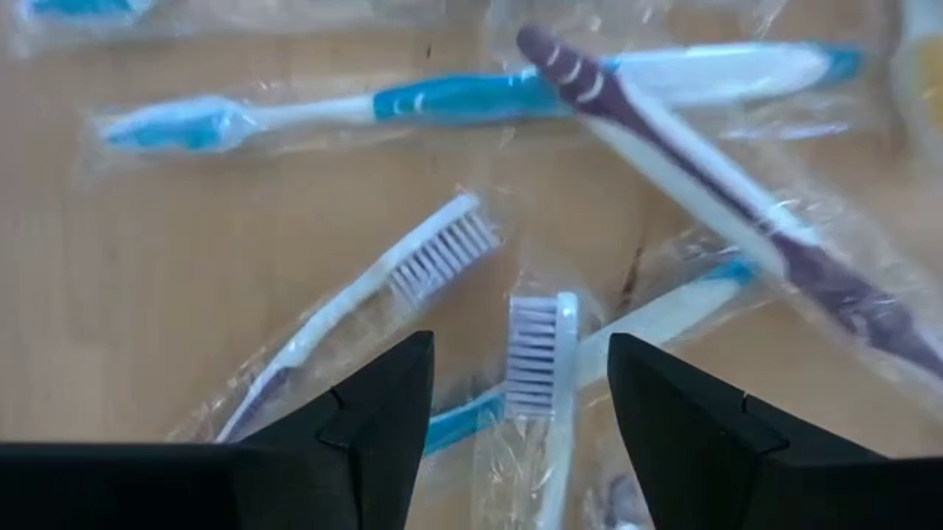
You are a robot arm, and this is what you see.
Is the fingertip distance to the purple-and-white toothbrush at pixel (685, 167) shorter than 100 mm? yes
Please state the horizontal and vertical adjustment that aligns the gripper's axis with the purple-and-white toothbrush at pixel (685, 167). 36 mm right and 41 mm up
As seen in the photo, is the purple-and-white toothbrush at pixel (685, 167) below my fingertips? no
